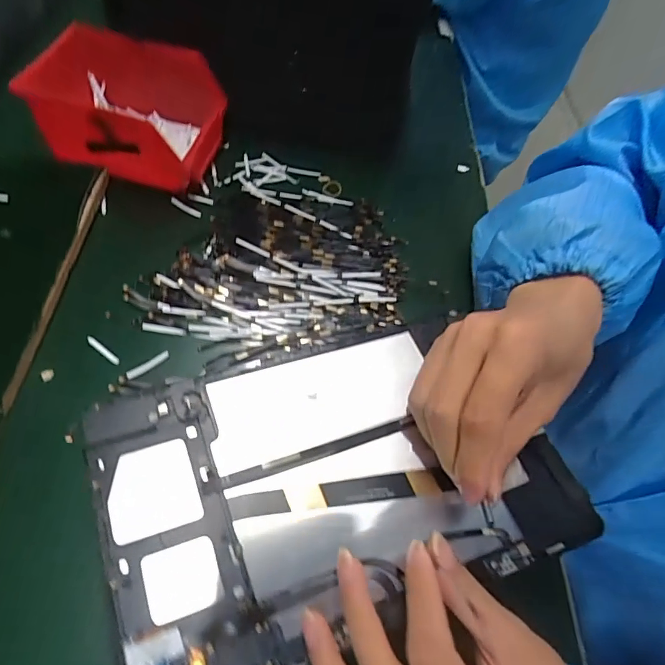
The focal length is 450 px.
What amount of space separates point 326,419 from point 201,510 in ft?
0.264

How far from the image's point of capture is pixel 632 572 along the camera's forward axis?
276mm

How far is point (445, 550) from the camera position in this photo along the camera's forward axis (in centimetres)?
18.5

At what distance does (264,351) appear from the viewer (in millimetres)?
323

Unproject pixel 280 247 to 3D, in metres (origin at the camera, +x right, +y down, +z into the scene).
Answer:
(-0.044, -0.069, 0.380)

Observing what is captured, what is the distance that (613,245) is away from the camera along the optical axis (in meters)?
0.274

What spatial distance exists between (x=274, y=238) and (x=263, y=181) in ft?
0.260

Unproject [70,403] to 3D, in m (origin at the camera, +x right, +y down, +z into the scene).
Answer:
(-0.173, 0.047, 0.278)

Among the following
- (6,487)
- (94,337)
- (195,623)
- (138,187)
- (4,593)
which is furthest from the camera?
(138,187)

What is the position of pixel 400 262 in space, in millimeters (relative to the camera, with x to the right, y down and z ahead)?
(55, -57, 389)

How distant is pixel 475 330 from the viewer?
21.7 cm

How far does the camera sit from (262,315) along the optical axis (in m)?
0.339

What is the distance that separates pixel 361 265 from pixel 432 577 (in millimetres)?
255

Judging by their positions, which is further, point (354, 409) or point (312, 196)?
point (312, 196)

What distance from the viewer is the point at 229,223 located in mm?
386

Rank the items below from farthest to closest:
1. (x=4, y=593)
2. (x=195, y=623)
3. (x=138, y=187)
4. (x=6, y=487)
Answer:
(x=138, y=187), (x=6, y=487), (x=4, y=593), (x=195, y=623)

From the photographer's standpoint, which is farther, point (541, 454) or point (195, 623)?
point (541, 454)

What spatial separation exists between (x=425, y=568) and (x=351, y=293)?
22.4 cm

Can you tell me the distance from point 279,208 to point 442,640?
0.347 m

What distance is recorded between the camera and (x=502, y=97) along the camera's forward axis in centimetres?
81.1

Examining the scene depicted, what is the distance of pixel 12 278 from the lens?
50.6 cm

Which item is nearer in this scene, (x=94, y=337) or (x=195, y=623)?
(x=195, y=623)

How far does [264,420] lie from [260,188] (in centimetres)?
26.2
